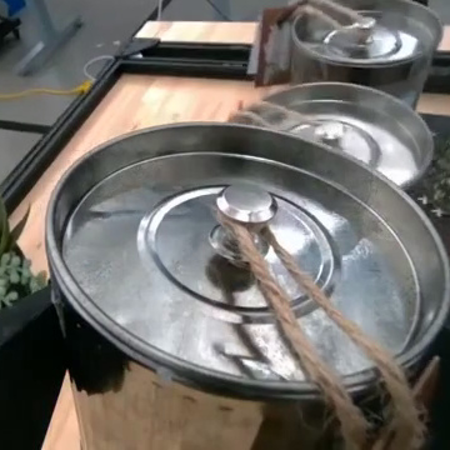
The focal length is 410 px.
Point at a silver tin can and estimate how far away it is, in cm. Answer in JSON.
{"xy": [189, 381], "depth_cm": 6.5}
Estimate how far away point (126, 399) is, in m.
0.07
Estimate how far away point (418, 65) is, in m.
0.20
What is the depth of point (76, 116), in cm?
60.1
